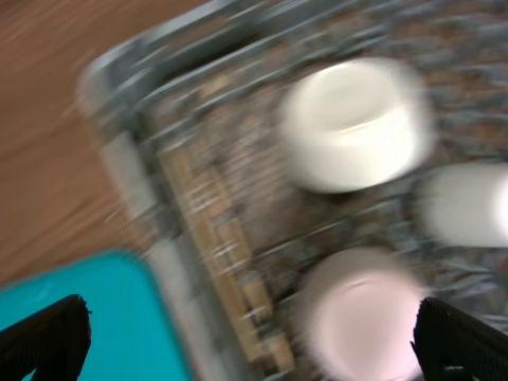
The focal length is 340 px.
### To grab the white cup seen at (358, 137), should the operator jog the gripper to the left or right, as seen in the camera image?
right

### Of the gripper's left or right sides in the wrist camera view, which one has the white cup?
right

